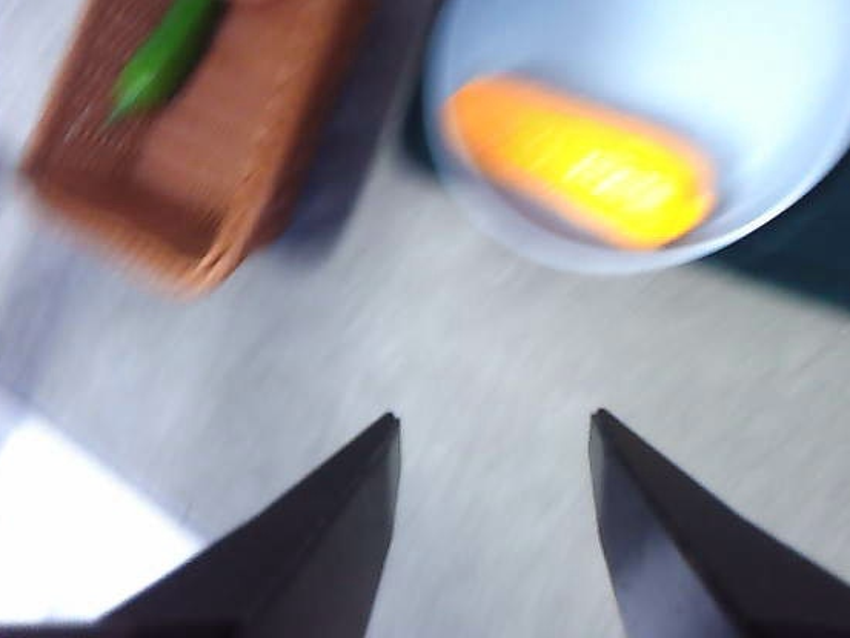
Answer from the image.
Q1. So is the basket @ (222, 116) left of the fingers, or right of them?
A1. left

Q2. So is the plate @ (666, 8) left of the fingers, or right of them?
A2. right

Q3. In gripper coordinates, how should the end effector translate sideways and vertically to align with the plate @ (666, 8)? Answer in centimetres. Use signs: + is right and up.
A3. [8.3, 6.7]

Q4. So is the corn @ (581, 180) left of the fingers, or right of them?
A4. right

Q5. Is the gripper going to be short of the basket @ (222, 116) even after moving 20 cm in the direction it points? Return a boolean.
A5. true

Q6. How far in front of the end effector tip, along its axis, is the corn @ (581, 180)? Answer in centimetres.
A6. 18.7

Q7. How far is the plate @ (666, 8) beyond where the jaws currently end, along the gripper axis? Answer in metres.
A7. 0.254

